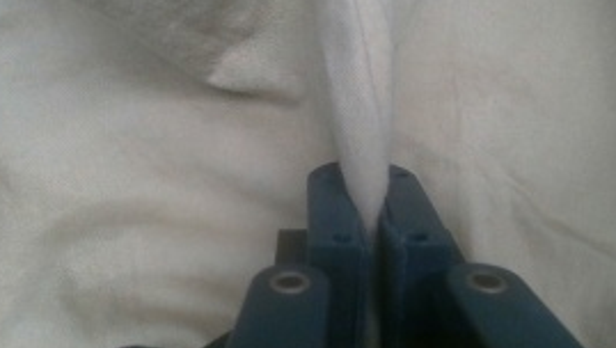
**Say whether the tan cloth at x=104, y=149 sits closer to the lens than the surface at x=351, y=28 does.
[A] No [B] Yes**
A

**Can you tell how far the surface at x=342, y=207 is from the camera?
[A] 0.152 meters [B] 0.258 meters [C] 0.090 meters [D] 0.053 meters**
C

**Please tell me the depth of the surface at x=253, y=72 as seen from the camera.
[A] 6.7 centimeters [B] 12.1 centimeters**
B

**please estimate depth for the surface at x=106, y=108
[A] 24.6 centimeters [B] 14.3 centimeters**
B

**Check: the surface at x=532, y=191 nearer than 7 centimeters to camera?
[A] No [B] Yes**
A

